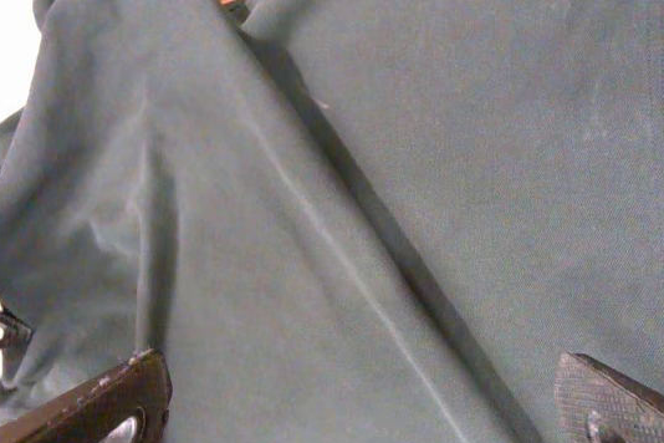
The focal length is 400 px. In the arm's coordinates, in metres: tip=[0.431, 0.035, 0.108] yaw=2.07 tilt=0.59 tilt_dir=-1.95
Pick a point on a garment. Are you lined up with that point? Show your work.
Garment: pixel (357, 198)
Going straight down, the gripper lands at: (464, 296)
Gap right in the image ≈ -0.059 m
Gap up in the image ≈ 0.050 m
Image right, in the arm's axes = (cos(yaw), sin(yaw)) = (cos(2.07), sin(2.07)) = (-0.479, 0.878)
Image up, in the arm's axes = (-sin(yaw), cos(yaw)) = (-0.878, -0.479)
Move = gap right · image right + gap up · image up = -0.059 · (-0.479, 0.878) + 0.050 · (-0.878, -0.479) = (-0.016, -0.076) m
Target = tip + move = (0.431, 0.035) + (-0.016, -0.076) = (0.415, -0.041) m
Distance to move = √((-0.016)² + (-0.076)²) = 0.078 m
Lined up (within 0.02 m)? 0.078 ≥ 0.02, so no
